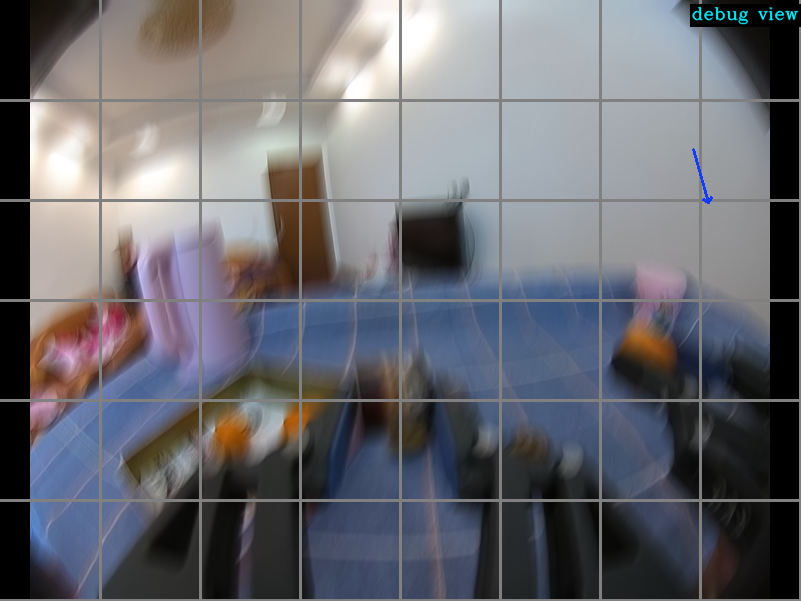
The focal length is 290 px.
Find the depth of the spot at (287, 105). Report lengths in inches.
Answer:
115
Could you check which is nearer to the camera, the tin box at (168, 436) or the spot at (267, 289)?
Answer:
tin box at (168, 436)
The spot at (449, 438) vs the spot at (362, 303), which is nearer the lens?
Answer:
spot at (449, 438)
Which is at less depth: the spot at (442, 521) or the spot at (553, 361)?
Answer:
spot at (442, 521)
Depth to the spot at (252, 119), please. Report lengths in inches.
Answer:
119
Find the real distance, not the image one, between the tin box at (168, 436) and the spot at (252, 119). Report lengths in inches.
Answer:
177
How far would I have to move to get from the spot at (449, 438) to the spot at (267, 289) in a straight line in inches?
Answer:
130
